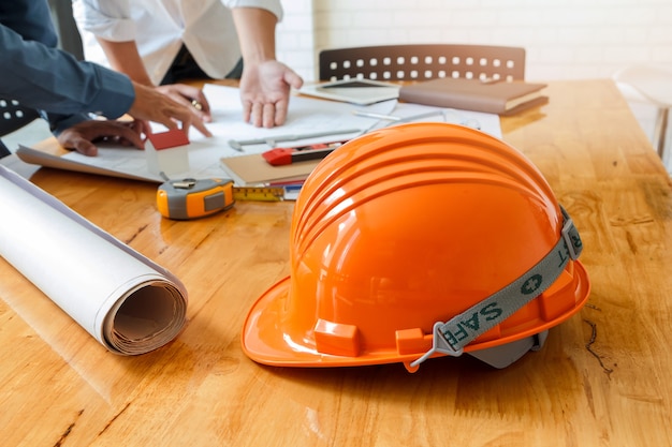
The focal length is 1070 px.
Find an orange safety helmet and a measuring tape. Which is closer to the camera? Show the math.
Orange safety helmet: pixel (422, 254), depth ≈ 91.1 cm
Measuring tape: pixel (207, 196), depth ≈ 121.3 cm
Compare the depths: 91.1 < 121.3
Closer to the camera: orange safety helmet
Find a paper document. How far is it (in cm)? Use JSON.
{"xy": [271, 139], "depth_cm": 140.8}
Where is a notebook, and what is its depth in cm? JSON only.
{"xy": [476, 94], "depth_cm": 154.7}
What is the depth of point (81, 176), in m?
1.366
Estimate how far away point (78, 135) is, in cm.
142.5
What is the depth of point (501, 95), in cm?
153.6
